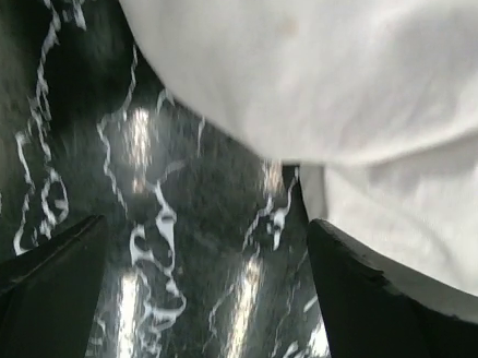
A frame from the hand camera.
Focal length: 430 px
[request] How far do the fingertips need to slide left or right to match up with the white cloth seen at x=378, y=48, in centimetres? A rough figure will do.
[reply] right: 7 cm
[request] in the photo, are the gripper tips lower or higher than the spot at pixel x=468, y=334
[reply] higher
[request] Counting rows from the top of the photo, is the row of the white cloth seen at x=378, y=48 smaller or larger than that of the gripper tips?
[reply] smaller
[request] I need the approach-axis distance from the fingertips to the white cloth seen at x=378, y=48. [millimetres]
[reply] around 76 mm
